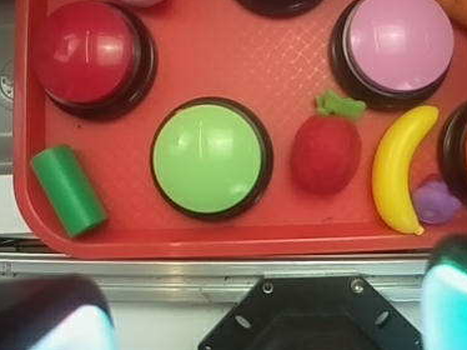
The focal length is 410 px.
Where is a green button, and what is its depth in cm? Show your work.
Pixel: (209, 158)
Opposite edges: (151, 158), (272, 158)
Span in pixels = 272 − 151 = 121 px
Real span ≈ 8.2 cm
Distance = focal length × real span ÷ span in pixels = 410 × 8.2 ÷ 121 = 27.8 cm
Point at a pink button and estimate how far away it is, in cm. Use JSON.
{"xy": [398, 40], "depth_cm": 28.1}
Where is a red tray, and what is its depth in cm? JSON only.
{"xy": [269, 236], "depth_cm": 29.2}
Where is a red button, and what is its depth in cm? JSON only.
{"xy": [93, 58], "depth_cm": 27.6}
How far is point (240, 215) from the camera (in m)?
0.297
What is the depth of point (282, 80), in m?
0.304
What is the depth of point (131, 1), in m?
0.291
